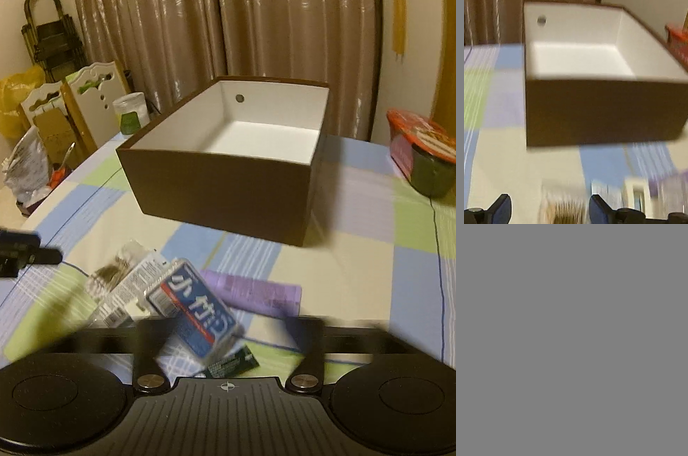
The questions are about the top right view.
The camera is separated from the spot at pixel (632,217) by 9 centimeters.
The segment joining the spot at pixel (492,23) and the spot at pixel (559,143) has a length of 122 centimeters.
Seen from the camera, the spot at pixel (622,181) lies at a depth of 30 centimeters.
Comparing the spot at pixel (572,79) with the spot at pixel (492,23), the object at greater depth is the spot at pixel (492,23).
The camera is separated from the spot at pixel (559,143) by 31 centimeters.
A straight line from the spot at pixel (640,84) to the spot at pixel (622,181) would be 12 centimeters long.
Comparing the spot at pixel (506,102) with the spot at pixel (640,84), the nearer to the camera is the spot at pixel (640,84).
